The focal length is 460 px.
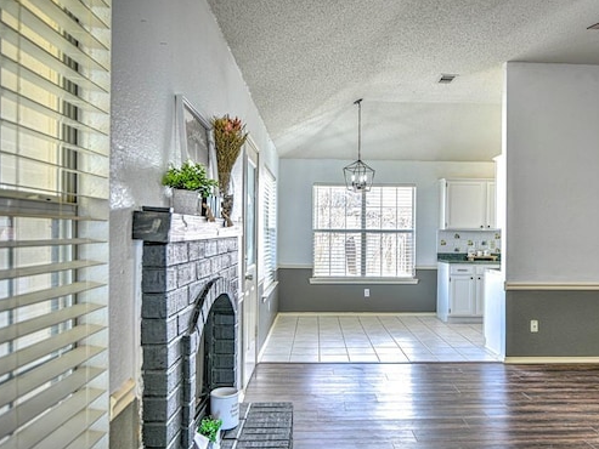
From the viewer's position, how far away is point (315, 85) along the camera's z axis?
4.56 meters

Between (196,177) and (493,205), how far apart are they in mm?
6450

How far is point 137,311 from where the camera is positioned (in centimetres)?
161

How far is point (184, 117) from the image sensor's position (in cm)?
216

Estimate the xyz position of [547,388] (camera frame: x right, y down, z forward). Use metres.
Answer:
(2.16, 1.44, 3.87)

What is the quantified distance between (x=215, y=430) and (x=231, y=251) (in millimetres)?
973

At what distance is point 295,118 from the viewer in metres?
5.64

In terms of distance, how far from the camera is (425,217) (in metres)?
7.74

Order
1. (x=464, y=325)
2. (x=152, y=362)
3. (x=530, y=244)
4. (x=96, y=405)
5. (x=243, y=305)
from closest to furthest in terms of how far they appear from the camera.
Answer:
(x=96, y=405) < (x=152, y=362) < (x=243, y=305) < (x=530, y=244) < (x=464, y=325)

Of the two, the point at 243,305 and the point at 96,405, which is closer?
the point at 96,405

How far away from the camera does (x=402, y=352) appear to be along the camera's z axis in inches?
203

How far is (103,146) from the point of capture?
4.00 ft

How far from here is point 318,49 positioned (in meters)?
3.65

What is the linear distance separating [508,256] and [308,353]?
240 cm

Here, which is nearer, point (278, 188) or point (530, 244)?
point (530, 244)

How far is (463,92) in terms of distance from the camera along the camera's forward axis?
5.65 metres

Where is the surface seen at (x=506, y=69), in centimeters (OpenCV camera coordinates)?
(216, -162, 475)

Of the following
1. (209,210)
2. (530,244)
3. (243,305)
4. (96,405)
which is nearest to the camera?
(96,405)

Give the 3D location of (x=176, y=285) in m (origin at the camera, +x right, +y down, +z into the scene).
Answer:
(-0.45, 0.23, 1.74)

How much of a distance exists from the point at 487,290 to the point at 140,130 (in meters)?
4.65

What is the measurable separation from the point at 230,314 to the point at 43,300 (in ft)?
6.14

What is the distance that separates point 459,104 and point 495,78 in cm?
124

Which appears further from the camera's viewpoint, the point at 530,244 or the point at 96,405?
the point at 530,244
